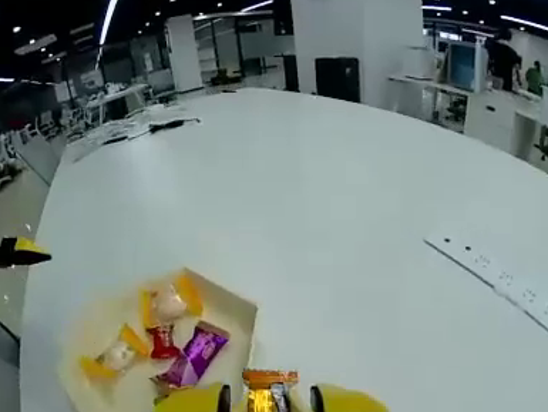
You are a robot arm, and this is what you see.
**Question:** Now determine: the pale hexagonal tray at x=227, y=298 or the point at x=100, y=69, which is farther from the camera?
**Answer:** the point at x=100, y=69

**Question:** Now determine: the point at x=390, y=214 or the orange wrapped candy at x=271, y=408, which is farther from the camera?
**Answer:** the point at x=390, y=214

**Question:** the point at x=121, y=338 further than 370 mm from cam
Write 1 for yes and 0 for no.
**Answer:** 0

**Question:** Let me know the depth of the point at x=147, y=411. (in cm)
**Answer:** around 20.8 cm

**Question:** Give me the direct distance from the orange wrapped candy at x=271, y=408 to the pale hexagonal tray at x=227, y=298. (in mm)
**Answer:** around 205 mm

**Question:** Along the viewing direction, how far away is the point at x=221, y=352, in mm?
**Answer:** around 263 mm

